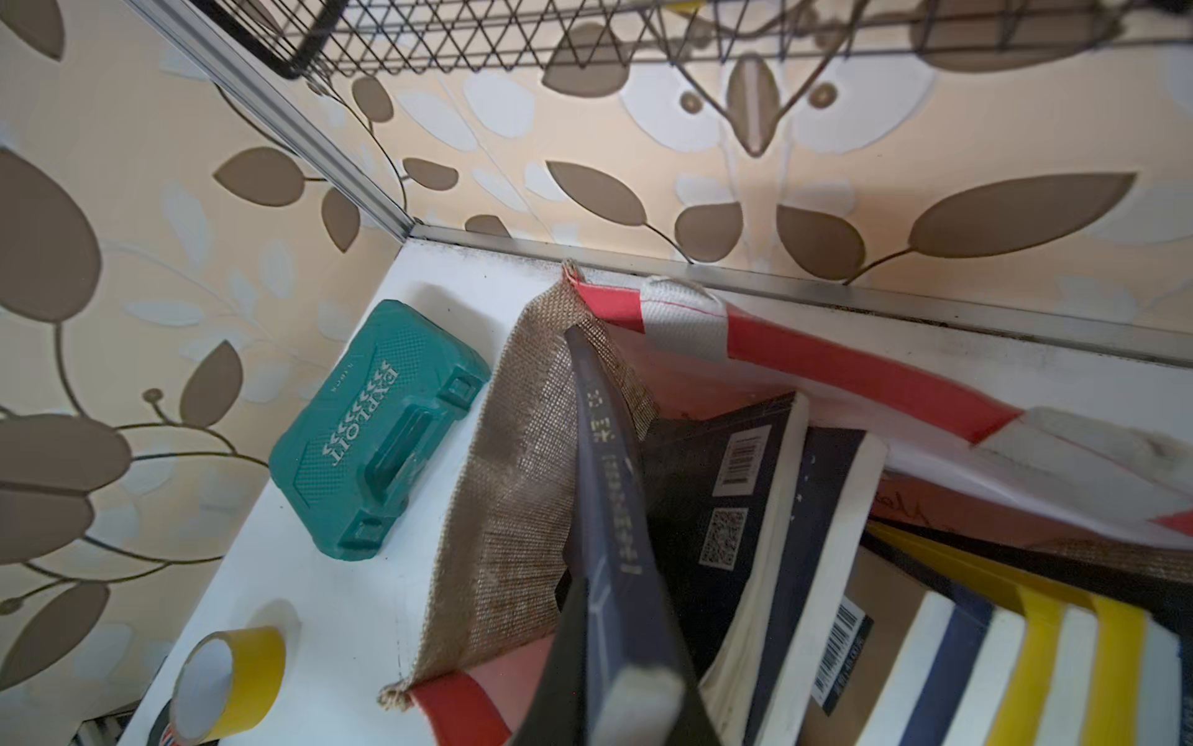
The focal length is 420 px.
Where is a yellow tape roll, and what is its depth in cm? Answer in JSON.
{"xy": [232, 672], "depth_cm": 43.4}
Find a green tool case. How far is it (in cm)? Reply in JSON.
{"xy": [381, 426], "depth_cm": 47.9}
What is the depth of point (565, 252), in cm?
55.8
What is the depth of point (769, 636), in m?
0.157
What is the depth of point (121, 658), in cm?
55.3
